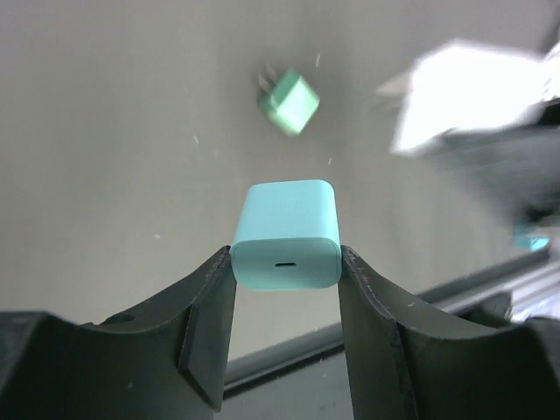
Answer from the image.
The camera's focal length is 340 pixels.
Is the teal plug seen at column 286, row 237 closer to the camera or farther from it than the green plug seen at column 289, row 102?
Closer
Does the green plug seen at column 289, row 102 measure less than 3 centimeters in width? (yes/no)
No
Quick one: the teal plug seen at column 286, row 237 wider than 10 centimeters? (yes/no)
No
Relative to the photo, should the teal plug seen at column 286, row 237 be pushed down or up so it arrives at the green plug seen at column 289, row 102?
Up
